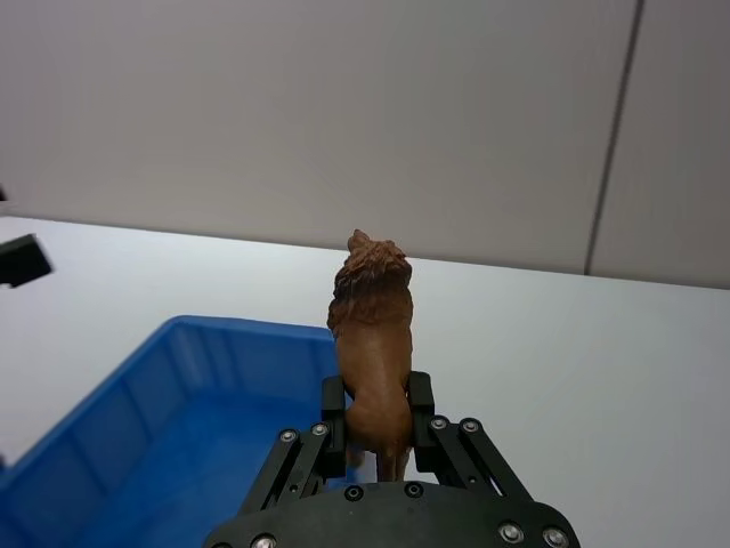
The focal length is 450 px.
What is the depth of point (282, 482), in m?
0.13
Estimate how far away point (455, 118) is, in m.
0.47
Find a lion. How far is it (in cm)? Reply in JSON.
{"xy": [374, 332], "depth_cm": 16.7}
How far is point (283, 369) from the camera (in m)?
0.35
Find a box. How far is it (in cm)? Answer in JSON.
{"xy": [136, 411], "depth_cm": 32.1}
